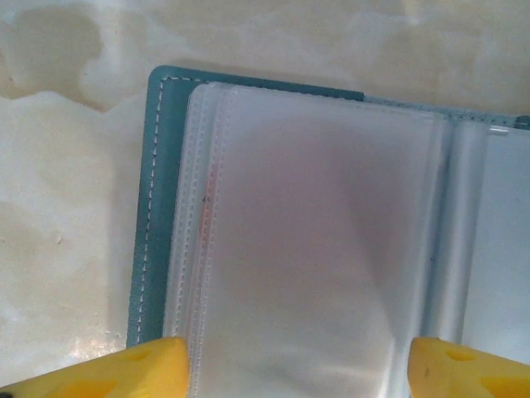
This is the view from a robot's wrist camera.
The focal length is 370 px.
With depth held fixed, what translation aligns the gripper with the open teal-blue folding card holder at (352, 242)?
Right 1.4 cm and up 2.6 cm.
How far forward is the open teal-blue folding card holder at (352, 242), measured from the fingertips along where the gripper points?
Roughly 1.3 cm.
